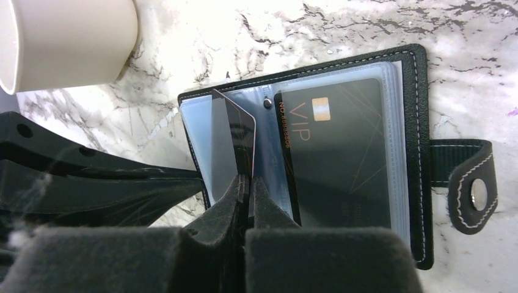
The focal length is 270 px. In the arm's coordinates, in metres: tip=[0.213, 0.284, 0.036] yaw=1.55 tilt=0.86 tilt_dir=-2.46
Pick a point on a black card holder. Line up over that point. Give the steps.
Black card holder: at (446, 162)
Spot straight below the gripper: (275, 169)
Error right in the image ≈ 0.088 m
Error up in the image ≈ 0.021 m
Image right, in the arm's axes = (cos(yaw), sin(yaw)) = (cos(1.55), sin(1.55)) = (0.021, 1.000)
Image up, in the arm's axes = (-sin(yaw), cos(yaw)) = (-1.000, 0.021)
Move = error right * image right + error up * image up = 0.088 * (0.021, 1.000) + 0.021 * (-1.000, 0.021) = (-0.019, 0.088) m
Target = tip + move = (0.213, 0.284) + (-0.019, 0.088) = (0.194, 0.372) m
Distance to move = sqrt((-0.019)^2 + 0.088^2) = 0.090 m
Lined up already (within 0.02 m)? 0.090 >= 0.02, so no
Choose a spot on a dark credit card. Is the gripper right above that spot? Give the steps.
Dark credit card: at (330, 115)
Spot straight below the gripper: (275, 169)
Error right in the image ≈ 0.037 m
Error up in the image ≈ 0.038 m
Image right, in the arm's axes = (cos(yaw), sin(yaw)) = (cos(1.55), sin(1.55)) = (0.021, 1.000)
Image up, in the arm's axes = (-sin(yaw), cos(yaw)) = (-1.000, 0.021)
Move = error right * image right + error up * image up = 0.037 * (0.021, 1.000) + 0.038 * (-1.000, 0.021) = (-0.037, 0.038) m
Target = tip + move = (0.213, 0.284) + (-0.037, 0.038) = (0.176, 0.322) m
Distance to move = sqrt((-0.037)^2 + 0.038^2) = 0.053 m
Lined up (within 0.02 m)? 0.053 >= 0.02, so no
